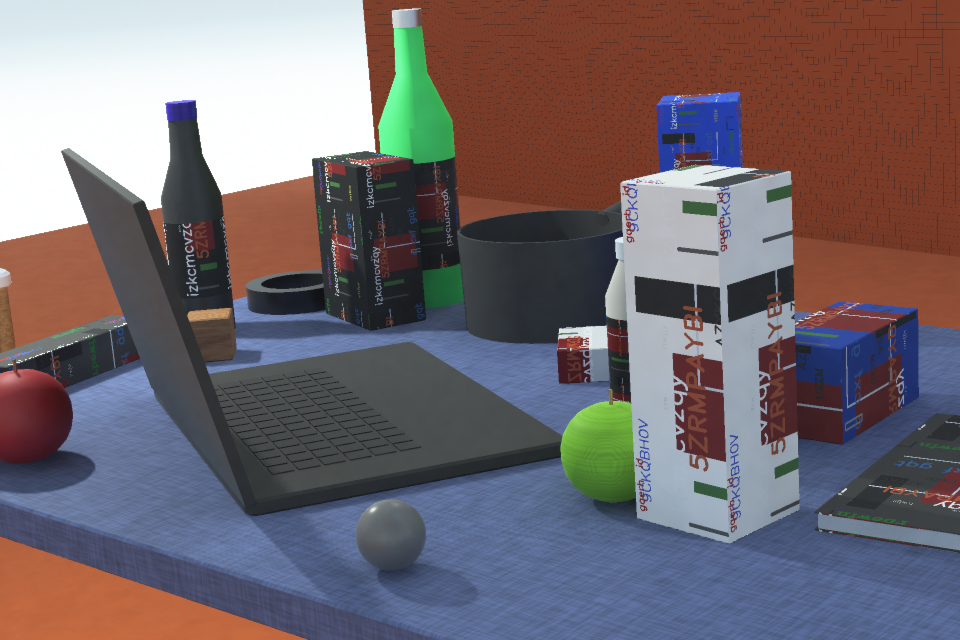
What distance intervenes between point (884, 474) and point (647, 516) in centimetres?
15.9

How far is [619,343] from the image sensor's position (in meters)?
1.219

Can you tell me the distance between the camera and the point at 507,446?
1.167 metres

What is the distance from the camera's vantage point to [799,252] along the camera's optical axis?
4882mm

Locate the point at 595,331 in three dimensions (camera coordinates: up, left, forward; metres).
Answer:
(-0.010, -0.100, 1.409)

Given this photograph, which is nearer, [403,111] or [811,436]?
[811,436]

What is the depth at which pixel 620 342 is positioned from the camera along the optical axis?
3.995 feet

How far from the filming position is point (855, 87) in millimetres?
4828

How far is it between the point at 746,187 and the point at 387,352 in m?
0.565

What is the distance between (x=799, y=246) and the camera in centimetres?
496.9

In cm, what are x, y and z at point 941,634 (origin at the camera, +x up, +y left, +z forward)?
(-16.4, -24.0, 84.6)

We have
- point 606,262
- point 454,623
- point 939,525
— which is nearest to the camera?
point 454,623

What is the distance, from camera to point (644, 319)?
0.999m

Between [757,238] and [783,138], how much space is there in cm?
421.5

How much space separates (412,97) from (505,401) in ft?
1.530

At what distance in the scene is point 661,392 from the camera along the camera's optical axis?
39.45 inches

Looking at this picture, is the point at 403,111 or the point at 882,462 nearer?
the point at 882,462
